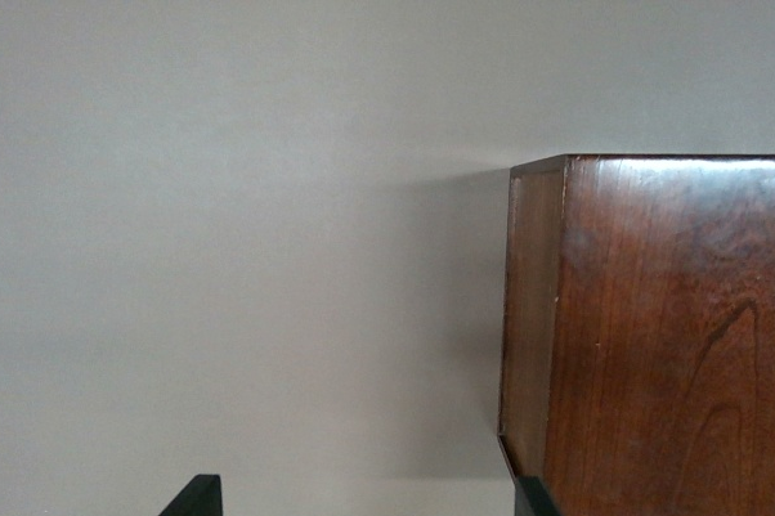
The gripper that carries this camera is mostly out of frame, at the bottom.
Compute the distance along the gripper's forward axis from the finger tips to the box located at [664, 348]. In millimetres, please.
250
lateral offset of the box located at [664, 348] from the gripper fingers in millimetres? Positive means right.
230
How much do I need to move up or down, in my own frame, to center the gripper on the box located at [664, 348] in millimetres? Positive means down.
-13
